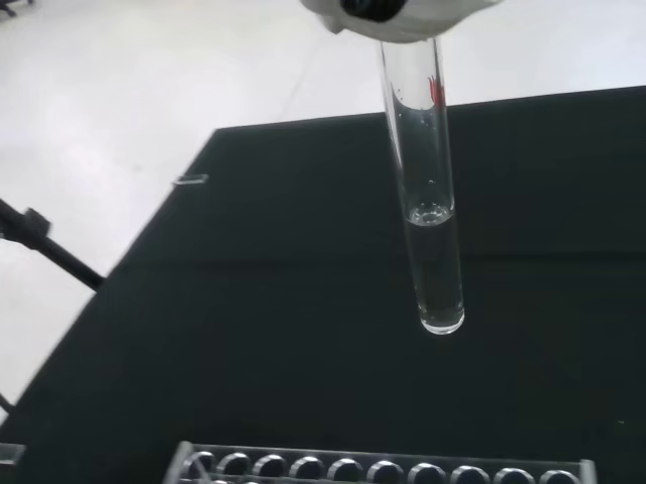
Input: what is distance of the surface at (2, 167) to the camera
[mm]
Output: Somewhere near 2062 millimeters.
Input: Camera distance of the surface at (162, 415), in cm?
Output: Maybe 52.4 centimeters.
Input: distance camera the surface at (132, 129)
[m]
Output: That's 2.092 meters.
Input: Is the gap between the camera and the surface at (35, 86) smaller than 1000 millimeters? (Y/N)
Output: N
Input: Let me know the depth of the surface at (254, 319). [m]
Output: Depth: 0.599 meters.
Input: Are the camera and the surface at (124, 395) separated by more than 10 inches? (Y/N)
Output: Y
